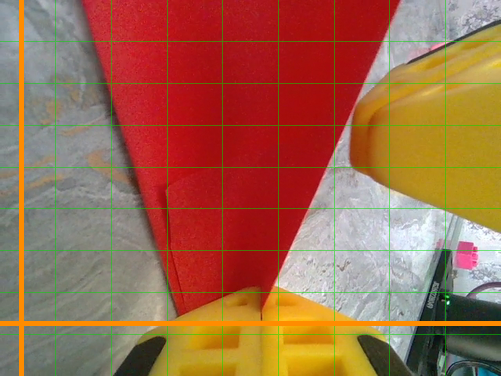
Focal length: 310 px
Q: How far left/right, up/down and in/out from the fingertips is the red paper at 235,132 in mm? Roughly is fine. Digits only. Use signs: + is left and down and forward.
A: (7, -49, 14)
